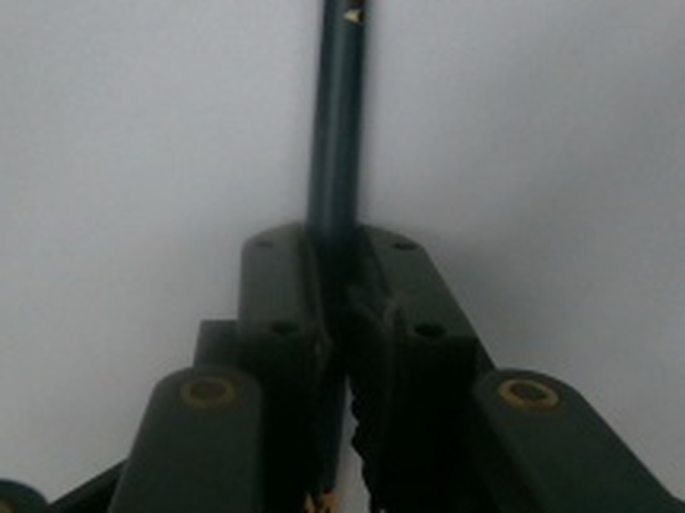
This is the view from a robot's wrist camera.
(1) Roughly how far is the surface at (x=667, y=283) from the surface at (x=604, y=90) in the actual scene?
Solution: 3.2 cm.
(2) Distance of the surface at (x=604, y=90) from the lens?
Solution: 10.5 cm.
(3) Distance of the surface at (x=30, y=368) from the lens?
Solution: 11.2 cm.
